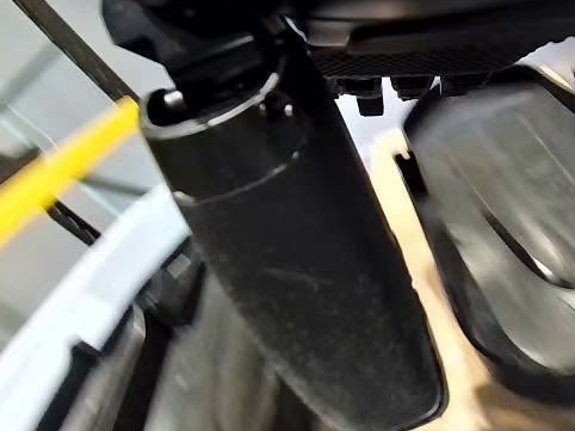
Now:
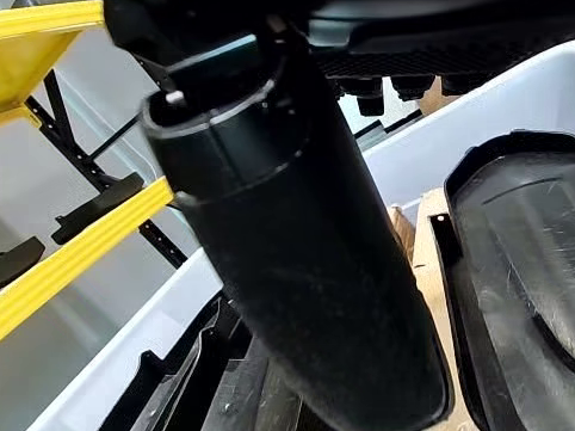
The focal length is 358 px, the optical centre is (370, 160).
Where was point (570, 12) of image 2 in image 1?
on the gripper
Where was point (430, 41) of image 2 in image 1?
on the gripper
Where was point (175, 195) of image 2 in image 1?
on the gripper
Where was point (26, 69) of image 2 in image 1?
out of view
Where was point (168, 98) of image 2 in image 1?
on the gripper
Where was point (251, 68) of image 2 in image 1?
on the gripper
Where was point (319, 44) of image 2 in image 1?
on the gripper
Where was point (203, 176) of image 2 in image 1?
on the gripper
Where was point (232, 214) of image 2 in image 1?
on the gripper
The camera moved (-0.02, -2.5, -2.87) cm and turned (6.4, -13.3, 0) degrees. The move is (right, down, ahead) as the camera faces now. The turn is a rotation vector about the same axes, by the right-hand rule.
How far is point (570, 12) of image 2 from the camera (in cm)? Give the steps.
Same point in image 1: it moves with the camera, so can't triangulate
Depth by eye ≈ 6.0 cm
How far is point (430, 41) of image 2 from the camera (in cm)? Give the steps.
Same point in image 1: it moves with the camera, so can't triangulate
Depth by eye ≈ 6.6 cm
